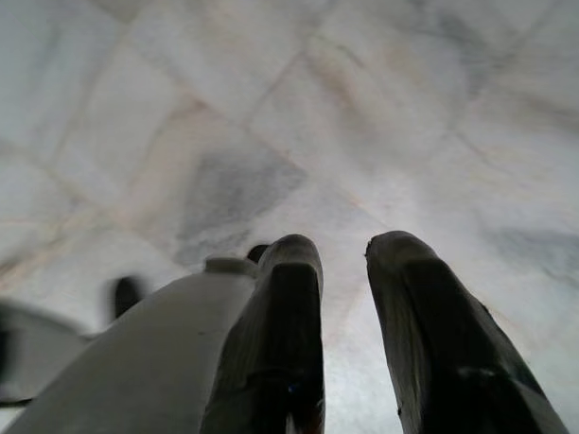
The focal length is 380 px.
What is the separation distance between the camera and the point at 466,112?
0.638 m

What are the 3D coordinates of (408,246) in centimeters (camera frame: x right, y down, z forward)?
(2.6, 0.6, 8.3)

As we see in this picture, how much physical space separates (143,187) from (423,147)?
19.10 inches

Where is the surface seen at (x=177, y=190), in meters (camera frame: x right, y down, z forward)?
(-0.194, -0.046, 0.665)

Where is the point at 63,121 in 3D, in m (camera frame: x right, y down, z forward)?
(-0.409, -0.173, 0.690)

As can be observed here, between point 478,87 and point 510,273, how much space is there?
0.315m

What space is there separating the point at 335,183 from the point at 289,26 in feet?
0.926

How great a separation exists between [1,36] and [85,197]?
16.78 inches

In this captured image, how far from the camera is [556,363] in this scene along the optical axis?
628 mm

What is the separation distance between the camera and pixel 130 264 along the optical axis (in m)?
0.672

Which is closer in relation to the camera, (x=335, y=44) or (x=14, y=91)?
(x=335, y=44)

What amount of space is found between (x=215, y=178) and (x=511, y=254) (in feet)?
1.682

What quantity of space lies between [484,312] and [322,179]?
0.588 m

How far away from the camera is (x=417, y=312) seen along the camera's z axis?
66mm

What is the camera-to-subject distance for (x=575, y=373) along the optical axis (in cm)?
62.5

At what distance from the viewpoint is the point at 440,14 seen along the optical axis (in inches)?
25.21

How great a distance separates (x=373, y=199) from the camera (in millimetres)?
645

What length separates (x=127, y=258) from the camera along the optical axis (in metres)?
0.673

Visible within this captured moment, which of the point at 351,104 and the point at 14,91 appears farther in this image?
the point at 14,91

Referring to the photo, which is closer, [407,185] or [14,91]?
[407,185]

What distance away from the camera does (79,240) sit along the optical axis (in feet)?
2.227
